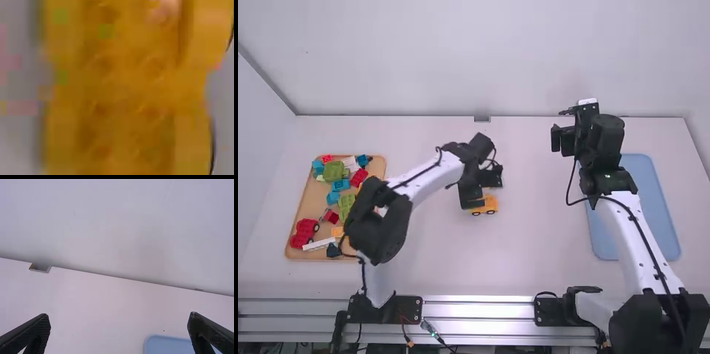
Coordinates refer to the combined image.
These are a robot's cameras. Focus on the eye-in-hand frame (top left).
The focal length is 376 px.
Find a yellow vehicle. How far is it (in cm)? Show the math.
Location: (126, 76)
Endpoints: (51, 64), (210, 72)
Apparent span = sqrt((210 - 51)**2 + (72 - 64)**2) = 159 px
True span ~ 5.0 cm
Distance = focal length * true span / apparent span = 376 * 5.0 / 159 = 11.8 cm
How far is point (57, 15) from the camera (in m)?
0.110
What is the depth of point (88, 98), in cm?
12.1
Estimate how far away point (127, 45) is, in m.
0.113
